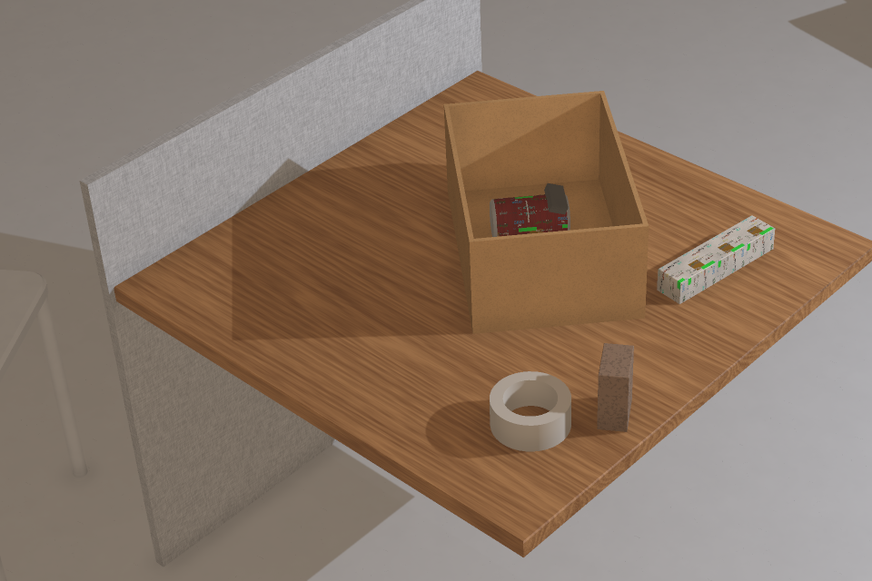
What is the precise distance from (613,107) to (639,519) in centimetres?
141.3

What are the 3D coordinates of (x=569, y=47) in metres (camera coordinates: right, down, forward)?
(0.345, -0.630, 4.489)

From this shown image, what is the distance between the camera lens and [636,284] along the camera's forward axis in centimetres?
255.5

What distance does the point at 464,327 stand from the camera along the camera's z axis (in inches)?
102.24

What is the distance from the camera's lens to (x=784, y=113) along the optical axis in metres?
4.197

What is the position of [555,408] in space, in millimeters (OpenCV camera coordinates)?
(164, 162, 2371)

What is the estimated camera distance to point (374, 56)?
296.0cm

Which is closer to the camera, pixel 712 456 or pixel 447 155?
pixel 447 155

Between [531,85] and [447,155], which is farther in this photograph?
[531,85]

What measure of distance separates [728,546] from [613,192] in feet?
2.406

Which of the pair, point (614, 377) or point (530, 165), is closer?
point (614, 377)

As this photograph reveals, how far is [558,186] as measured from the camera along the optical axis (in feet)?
9.007

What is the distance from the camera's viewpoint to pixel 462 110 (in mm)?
2782

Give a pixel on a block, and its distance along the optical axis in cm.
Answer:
(556, 199), 271.9 cm

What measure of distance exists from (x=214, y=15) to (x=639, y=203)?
242.7cm

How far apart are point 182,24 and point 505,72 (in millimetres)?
917

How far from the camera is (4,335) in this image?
113.92 inches

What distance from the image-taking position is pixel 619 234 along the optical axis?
2497 mm
